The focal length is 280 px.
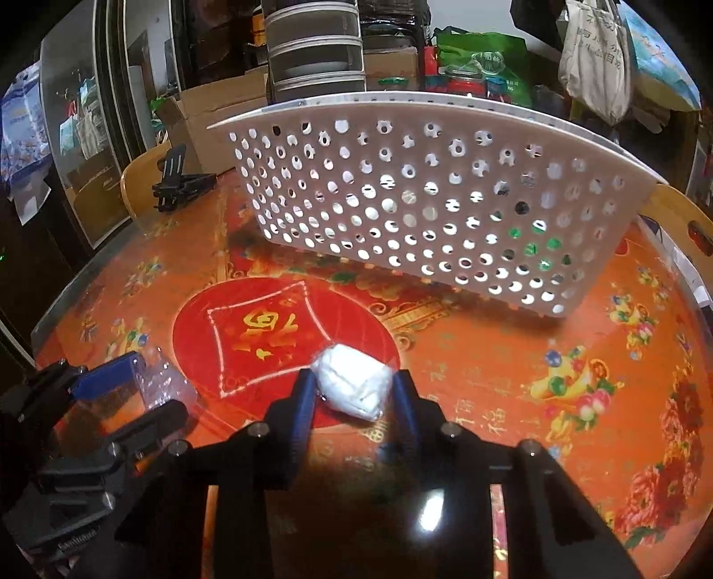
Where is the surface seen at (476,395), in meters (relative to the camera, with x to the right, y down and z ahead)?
(0.067, 0.049, 0.132)

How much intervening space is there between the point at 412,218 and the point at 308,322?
93mm

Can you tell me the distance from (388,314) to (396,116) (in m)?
0.119

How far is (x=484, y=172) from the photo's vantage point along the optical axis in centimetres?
10.3

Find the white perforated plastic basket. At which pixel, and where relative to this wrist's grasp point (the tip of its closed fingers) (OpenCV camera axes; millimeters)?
(428, 196), offset (37, -92, -2)

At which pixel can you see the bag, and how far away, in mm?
(167, 385), 132 mm

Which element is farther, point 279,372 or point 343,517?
point 279,372

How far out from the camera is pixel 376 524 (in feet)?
0.306

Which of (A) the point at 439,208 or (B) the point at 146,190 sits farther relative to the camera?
(B) the point at 146,190

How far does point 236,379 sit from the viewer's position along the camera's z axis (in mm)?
153

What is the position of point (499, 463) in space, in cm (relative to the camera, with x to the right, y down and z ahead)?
(4.6, 4.9, 6.6)

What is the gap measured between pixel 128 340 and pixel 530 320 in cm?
32.4

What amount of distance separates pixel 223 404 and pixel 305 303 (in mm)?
89

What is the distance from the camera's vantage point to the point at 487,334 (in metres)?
0.158

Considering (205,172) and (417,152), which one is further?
(205,172)

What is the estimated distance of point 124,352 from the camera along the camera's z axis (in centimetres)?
17.1

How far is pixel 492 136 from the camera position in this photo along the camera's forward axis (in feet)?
0.289

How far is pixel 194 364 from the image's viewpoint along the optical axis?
16.2cm

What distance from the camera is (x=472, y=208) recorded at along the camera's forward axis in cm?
12.0
